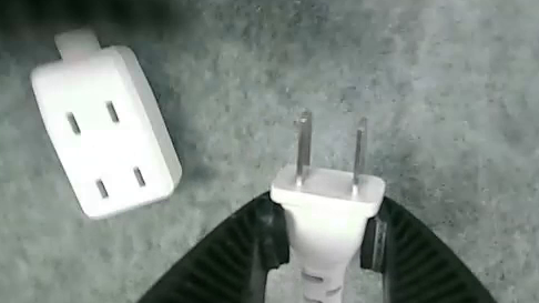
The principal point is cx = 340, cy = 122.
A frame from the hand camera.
What are the coordinates, in centimeters, of the white two-prong plug in a camera-centered frame with axes x right, y down, z forward?
(-0.4, 1.7, 11.7)

